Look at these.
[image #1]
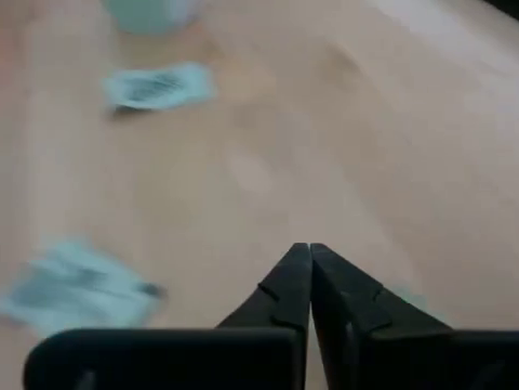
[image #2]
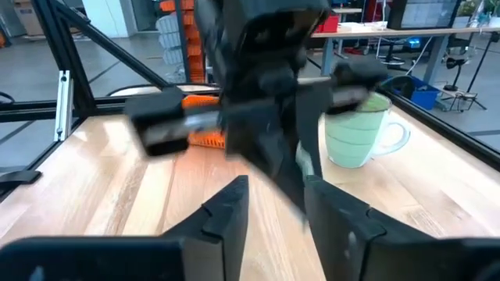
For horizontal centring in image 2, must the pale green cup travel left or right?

left

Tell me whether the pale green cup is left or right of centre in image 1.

left

